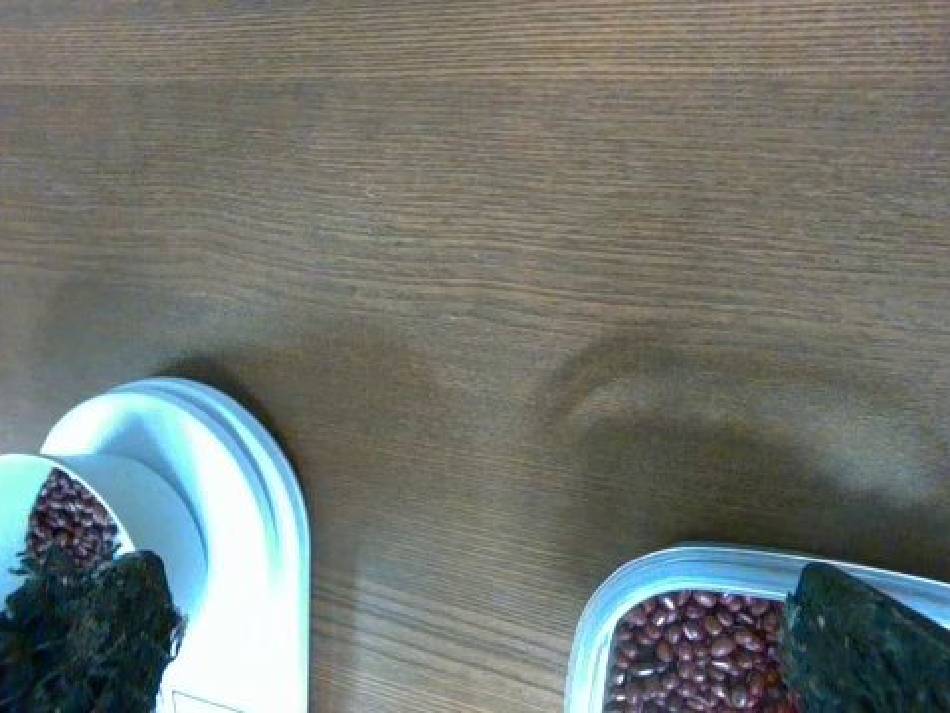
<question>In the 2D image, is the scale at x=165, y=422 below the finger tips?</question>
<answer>No</answer>
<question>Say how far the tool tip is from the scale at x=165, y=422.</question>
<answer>Approx. 0.250 m</answer>
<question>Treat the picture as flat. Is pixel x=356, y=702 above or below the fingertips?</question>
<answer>Below</answer>
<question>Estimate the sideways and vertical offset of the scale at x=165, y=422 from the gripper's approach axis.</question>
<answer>Left by 0.150 m; down by 0.080 m</answer>
